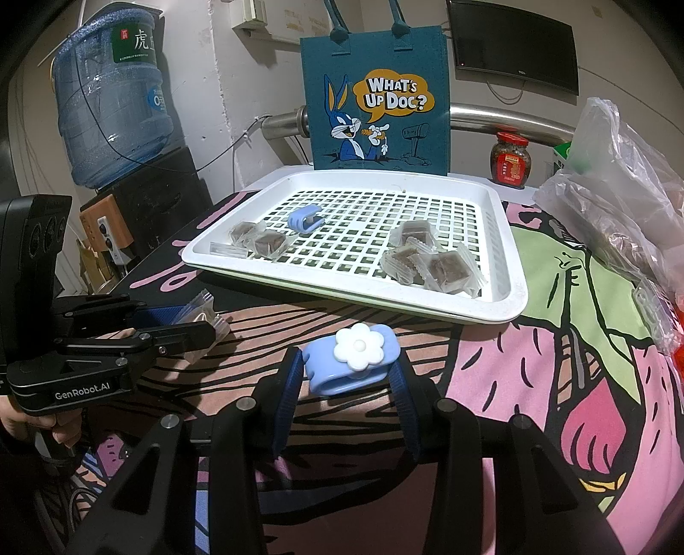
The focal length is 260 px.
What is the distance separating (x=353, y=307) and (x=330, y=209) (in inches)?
6.52

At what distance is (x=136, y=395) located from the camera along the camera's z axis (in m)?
0.148

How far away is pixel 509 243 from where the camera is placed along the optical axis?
0.190 m

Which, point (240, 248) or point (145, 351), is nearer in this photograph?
point (145, 351)

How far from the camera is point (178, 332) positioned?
0.437ft

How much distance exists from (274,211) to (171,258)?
6.32 inches

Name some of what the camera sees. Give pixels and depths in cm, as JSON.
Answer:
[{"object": "white flower", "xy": [353, 356], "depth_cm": 10.3}, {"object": "patterned tablecloth", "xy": [555, 342], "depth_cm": 14.8}]

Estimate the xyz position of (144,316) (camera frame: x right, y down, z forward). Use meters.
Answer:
(-0.140, 0.021, 0.145)

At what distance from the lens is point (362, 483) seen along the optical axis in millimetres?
106

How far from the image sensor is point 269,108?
0.536 metres

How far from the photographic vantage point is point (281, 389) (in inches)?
3.38

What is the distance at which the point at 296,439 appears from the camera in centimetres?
12.8

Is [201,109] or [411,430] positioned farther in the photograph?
[201,109]

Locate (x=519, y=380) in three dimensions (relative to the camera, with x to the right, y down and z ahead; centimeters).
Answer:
(11.3, 6.1, 13.5)

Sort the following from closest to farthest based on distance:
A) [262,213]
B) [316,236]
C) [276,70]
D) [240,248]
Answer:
[240,248] < [316,236] < [262,213] < [276,70]

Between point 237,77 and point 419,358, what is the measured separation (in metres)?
0.627

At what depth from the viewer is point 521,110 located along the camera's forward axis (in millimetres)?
974

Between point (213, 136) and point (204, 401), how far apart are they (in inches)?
21.75
